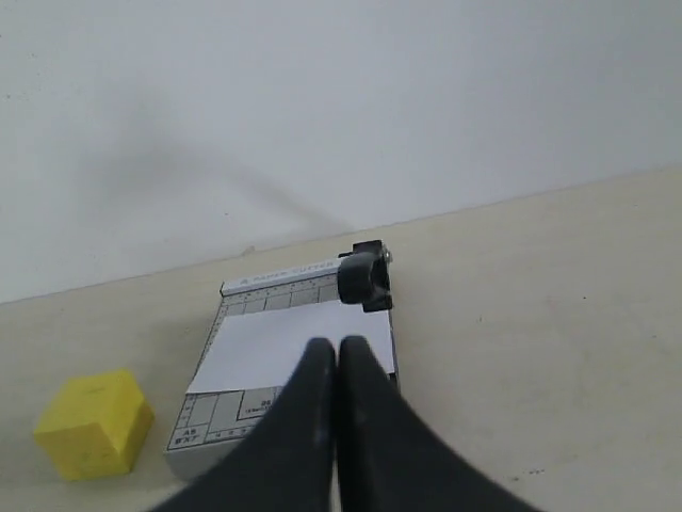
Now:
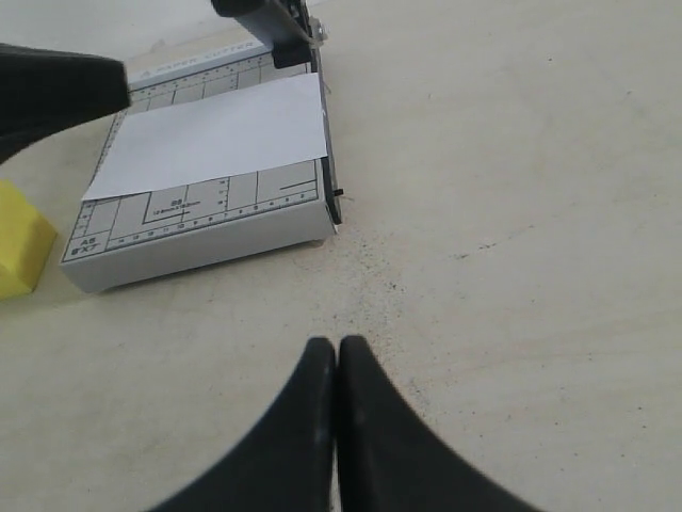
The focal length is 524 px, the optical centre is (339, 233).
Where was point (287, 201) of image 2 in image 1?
hidden
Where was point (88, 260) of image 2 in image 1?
[189, 451]
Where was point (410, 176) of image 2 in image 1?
[465, 394]
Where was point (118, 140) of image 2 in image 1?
[218, 339]
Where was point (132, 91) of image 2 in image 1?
[231, 294]
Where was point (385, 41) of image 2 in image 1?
[441, 264]
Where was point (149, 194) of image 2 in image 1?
[243, 392]
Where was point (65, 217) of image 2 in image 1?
[164, 402]
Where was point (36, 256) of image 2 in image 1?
[137, 438]
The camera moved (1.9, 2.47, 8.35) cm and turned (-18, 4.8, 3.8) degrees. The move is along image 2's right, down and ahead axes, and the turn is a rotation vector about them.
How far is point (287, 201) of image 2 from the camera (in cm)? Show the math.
Match in image 1: hidden, so can't triangulate
Estimated depth ≈ 32.4 cm
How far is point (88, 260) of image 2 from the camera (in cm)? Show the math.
Match in image 1: (189, 451)
Lens distortion: small
Corrected for the turn = (189, 451) rotated by (18, -4.8, -3.8) degrees = (163, 288)
Disparity in x = 163 - 88 = 75 px
Pixels from centre = 163 - 339 = -176 px
Depth = (focal length · move right - pixels from centre · move ahead) / disparity = (524 · 1.9 - (-176) · 8.35) / 75 = (995.6 - (-1469.6)) / 75 = 2465.2 / 75 = 32.9 cm
